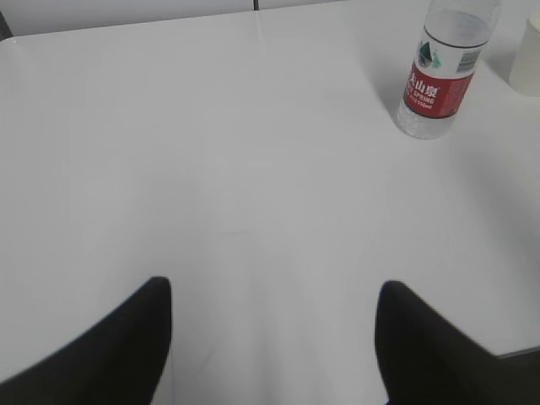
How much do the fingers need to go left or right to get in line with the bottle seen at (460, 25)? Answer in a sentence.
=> My estimate is 16.2 cm right.
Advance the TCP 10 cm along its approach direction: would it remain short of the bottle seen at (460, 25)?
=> Yes.
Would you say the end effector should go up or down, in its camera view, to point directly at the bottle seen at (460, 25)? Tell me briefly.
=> Up, as the camera sees it.
